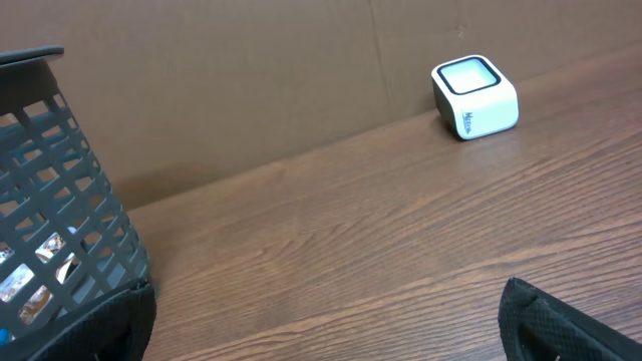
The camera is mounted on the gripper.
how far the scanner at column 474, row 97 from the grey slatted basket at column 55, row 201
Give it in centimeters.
About 50.2 centimeters
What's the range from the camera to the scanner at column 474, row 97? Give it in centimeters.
About 46.3 centimeters
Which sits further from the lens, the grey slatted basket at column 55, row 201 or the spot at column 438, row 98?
The spot at column 438, row 98
